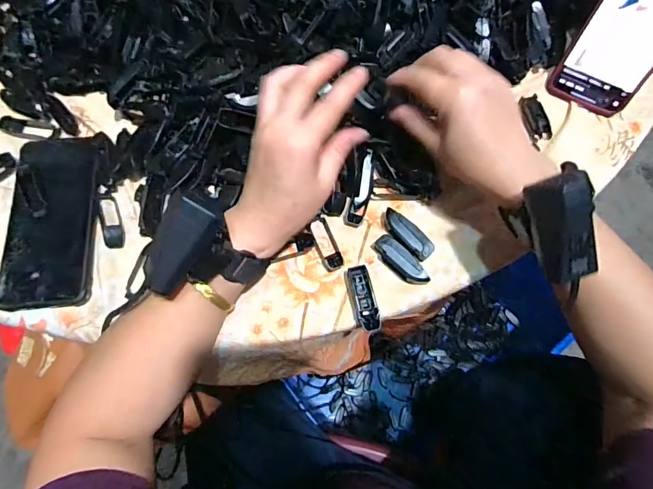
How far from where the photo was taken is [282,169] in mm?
277

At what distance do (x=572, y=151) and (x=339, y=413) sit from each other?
2.802 feet

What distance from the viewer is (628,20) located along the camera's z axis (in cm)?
36.9

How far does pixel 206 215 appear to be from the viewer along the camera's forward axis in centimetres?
25.9

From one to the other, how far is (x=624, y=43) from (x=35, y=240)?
0.570 meters

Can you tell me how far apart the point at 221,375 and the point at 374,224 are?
20.5 cm

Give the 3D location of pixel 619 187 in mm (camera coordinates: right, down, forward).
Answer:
(982, -190, 1351)

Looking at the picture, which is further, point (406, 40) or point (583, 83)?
point (583, 83)

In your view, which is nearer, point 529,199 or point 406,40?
point 529,199

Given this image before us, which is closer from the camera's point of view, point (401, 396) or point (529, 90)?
point (529, 90)

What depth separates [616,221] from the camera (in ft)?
4.340

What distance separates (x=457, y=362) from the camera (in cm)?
109.1

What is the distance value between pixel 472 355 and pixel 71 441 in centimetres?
102.3

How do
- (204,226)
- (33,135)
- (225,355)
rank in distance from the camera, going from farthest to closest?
1. (33,135)
2. (225,355)
3. (204,226)

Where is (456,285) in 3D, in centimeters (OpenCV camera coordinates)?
(11.5, 3.7, 35.7)

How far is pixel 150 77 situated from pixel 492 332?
104.5cm

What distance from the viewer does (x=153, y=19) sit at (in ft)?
1.275

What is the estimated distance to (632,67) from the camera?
38.4 centimetres

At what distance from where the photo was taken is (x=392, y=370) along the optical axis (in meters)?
1.074

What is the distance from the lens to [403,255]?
1.147 ft

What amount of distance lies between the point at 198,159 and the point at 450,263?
244 millimetres

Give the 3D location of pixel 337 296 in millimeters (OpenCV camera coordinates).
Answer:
(10, 45, 352)

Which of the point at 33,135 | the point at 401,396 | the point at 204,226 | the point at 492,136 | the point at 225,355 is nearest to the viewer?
the point at 204,226
